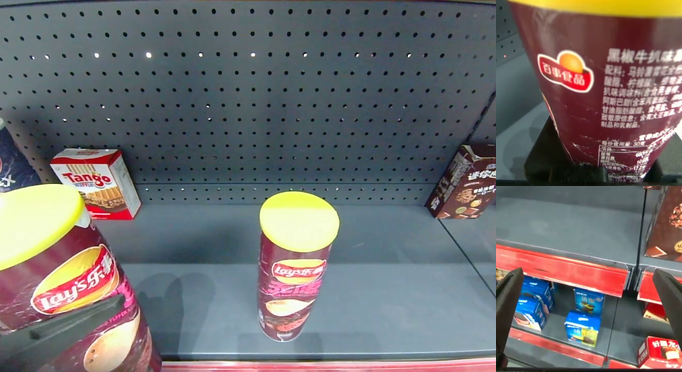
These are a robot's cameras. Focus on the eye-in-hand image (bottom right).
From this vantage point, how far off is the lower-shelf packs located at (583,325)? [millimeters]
493 millimeters
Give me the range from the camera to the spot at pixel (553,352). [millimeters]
687 millimeters
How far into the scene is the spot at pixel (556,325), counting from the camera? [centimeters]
64.4 centimeters
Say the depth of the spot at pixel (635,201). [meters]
0.334 meters
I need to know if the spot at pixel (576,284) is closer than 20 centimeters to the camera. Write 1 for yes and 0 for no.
0
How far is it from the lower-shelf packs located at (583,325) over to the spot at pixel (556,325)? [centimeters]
19.1 centimeters
